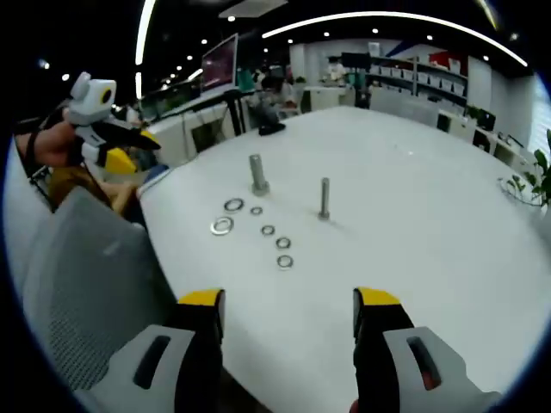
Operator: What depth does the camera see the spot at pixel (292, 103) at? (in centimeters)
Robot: approximately 183.0 cm
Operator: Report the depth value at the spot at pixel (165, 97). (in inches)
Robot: approximately 125.1 in
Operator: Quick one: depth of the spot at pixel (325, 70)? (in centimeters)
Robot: approximately 297.1 cm
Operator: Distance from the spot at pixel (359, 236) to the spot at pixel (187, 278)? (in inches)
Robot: approximately 8.7 in
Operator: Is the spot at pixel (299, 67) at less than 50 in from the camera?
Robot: no
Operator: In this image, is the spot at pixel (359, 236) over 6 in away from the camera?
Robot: yes
